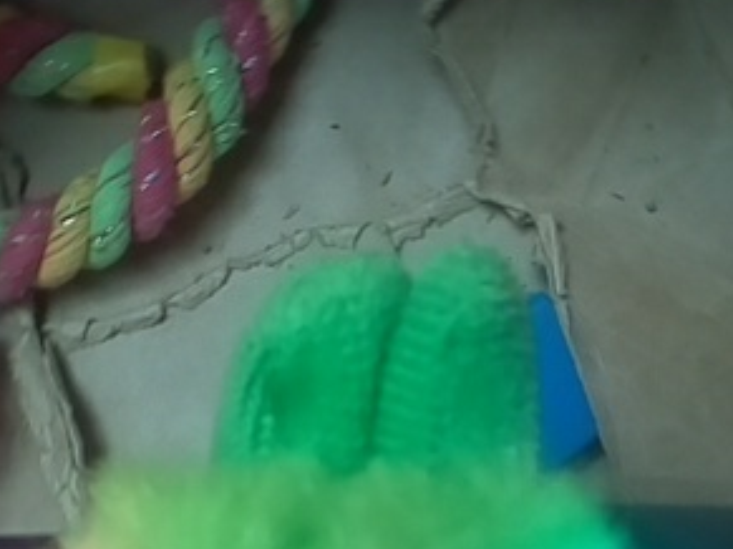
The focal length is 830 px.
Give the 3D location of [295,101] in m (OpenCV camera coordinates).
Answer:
(-0.016, -0.040, 0.191)

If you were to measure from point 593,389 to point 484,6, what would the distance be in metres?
0.085

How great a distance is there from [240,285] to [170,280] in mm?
16

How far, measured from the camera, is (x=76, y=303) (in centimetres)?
18.4

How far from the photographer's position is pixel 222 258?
188mm

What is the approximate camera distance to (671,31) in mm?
184

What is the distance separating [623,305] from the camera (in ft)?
0.584

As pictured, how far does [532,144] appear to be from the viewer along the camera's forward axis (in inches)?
7.29

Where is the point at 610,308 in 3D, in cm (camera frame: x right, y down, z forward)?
(5.1, 0.7, 17.8)

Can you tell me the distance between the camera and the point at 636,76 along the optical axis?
0.607ft

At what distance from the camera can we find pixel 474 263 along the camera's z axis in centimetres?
18.3

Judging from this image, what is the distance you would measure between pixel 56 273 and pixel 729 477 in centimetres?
14.6

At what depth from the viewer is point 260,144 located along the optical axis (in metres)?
0.190

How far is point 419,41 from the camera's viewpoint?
191 mm

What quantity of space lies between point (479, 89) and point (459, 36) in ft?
0.040

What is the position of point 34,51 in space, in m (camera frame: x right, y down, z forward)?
(-0.072, -0.049, 0.175)

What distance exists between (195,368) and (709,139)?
123mm

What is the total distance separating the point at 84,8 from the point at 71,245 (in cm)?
5.9
